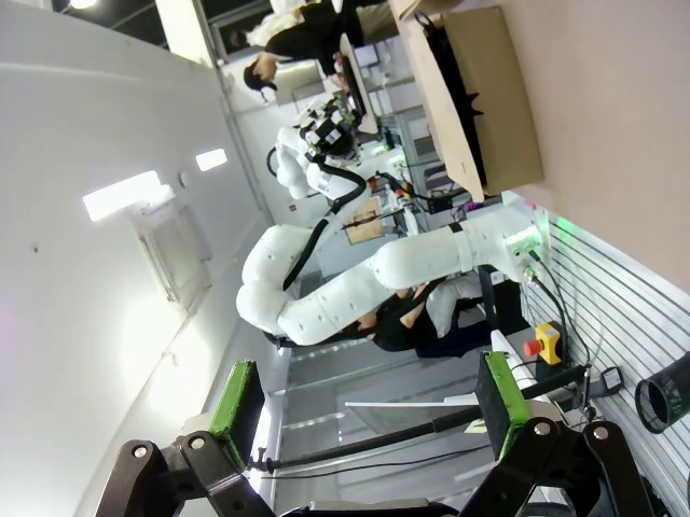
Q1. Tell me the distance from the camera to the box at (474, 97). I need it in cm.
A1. 43 centimetres.

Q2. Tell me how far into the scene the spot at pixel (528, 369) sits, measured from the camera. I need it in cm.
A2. 92 centimetres.

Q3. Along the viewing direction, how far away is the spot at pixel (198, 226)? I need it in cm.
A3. 350 centimetres.

